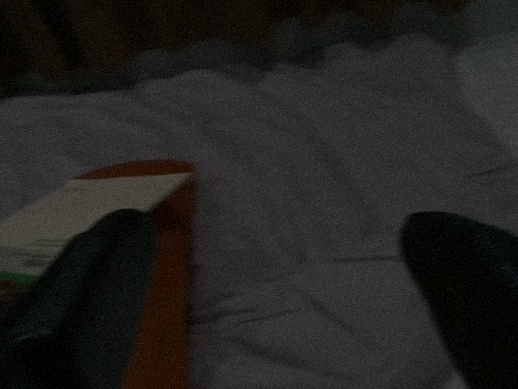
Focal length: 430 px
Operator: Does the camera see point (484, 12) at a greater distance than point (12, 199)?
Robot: yes
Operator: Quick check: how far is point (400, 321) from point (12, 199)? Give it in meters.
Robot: around 0.693 m
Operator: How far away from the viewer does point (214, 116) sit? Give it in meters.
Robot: around 0.868 m
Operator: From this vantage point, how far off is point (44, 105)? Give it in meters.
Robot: around 1.056 m
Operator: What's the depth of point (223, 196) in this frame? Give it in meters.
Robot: around 0.638 m
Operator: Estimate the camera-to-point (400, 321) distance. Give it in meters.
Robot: around 0.334 m
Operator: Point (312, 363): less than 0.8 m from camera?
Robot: yes
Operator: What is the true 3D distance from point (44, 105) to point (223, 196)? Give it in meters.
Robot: around 0.679 m
